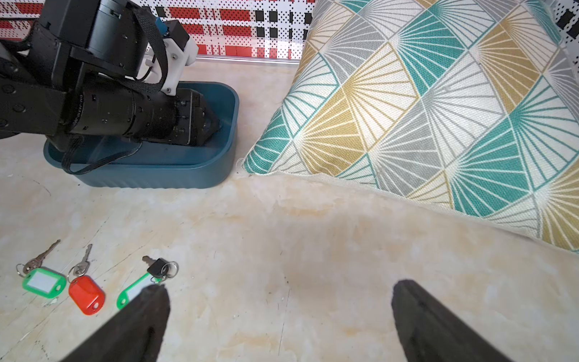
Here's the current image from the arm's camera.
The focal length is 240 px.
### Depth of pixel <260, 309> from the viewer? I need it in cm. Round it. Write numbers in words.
twenty-seven centimetres

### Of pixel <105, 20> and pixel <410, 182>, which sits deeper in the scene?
pixel <410, 182>

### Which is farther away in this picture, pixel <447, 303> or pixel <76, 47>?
pixel <447, 303>

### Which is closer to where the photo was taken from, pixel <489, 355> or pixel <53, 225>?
pixel <489, 355>

